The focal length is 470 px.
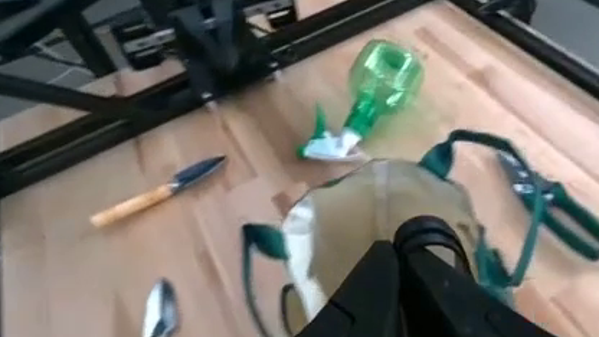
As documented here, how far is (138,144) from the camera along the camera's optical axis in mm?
697

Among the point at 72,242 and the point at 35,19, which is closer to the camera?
the point at 72,242

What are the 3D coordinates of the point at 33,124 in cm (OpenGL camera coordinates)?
(-40.8, 6.8, -78.2)

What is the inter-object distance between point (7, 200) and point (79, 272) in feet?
0.650

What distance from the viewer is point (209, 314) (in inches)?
19.26

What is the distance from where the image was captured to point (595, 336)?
37.4 centimetres

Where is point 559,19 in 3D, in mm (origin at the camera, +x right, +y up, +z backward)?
(1175, 678, -1985)

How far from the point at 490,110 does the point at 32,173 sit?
24.55 inches

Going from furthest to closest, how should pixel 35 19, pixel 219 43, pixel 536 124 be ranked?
1. pixel 35 19
2. pixel 536 124
3. pixel 219 43

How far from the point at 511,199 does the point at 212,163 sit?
0.373 meters

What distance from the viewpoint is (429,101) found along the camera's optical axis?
2.004 ft

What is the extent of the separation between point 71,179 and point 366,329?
0.696 meters

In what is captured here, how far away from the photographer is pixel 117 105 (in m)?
0.676

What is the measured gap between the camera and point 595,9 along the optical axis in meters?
1.978

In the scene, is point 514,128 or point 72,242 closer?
point 514,128

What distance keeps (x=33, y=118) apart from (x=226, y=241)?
1.468 feet

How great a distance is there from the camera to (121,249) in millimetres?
576

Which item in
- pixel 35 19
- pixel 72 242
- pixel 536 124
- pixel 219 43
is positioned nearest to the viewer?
pixel 219 43

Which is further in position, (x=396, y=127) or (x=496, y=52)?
(x=496, y=52)

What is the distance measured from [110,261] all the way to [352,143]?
315 millimetres

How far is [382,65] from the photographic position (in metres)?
0.568

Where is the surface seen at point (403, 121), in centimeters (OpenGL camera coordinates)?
(13.7, 6.1, -59.8)

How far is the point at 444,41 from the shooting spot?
68.7 cm
